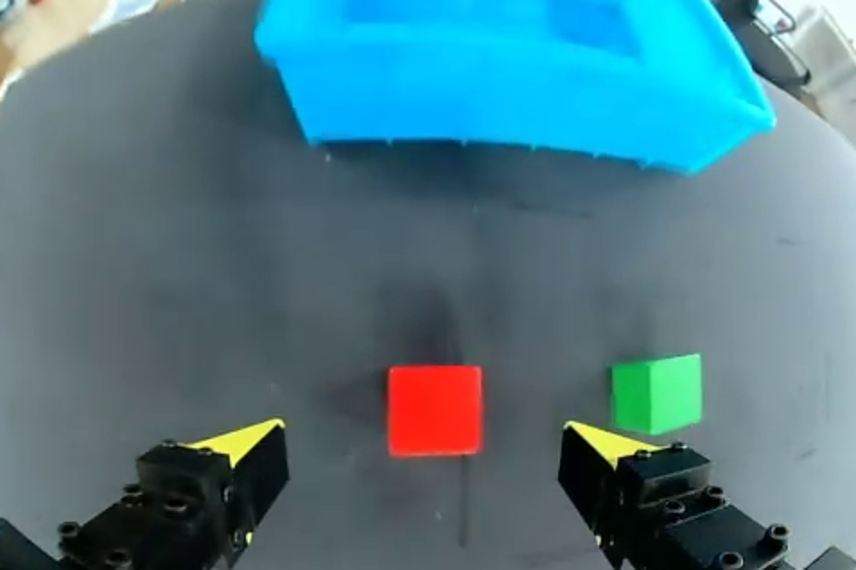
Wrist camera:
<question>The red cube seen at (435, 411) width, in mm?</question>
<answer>About 31 mm.</answer>
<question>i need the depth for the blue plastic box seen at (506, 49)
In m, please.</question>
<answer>Roughly 0.105 m from the viewpoint.</answer>
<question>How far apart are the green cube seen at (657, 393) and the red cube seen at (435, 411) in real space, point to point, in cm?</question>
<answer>It comes to 8.7 cm.</answer>
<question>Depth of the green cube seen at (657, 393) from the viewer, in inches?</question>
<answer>The camera is 4.8 in from the green cube seen at (657, 393).</answer>
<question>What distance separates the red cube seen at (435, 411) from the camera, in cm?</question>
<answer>11.5 cm, roughly.</answer>
